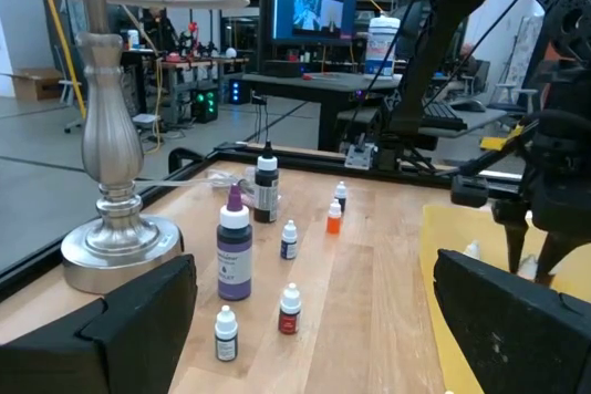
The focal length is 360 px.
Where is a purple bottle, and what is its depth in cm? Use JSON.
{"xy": [234, 228], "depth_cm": 33.1}
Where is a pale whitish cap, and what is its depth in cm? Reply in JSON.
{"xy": [334, 211], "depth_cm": 50.8}
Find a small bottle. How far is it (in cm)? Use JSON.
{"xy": [226, 321], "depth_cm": 28.2}
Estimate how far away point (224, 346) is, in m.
0.286
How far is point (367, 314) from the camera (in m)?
0.353
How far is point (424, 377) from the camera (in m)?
0.286
